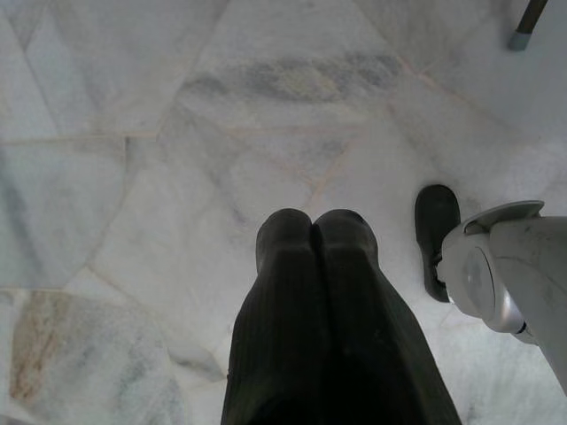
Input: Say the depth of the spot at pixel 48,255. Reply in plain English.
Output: Somewhere near 73.8 cm.
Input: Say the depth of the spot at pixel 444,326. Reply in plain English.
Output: Somewhere near 61.7 cm.
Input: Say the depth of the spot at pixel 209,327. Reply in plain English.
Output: Somewhere near 69.0 cm.
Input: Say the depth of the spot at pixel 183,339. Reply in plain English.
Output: Somewhere near 70.2 cm.
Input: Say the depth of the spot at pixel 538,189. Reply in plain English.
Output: Somewhere near 57.7 cm.
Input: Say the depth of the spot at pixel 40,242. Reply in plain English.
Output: Somewhere near 73.9 cm.
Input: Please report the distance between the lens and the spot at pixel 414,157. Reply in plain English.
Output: I'd say 60.2 cm.
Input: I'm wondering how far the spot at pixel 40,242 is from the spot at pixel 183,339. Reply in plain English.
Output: approx 36.0 cm
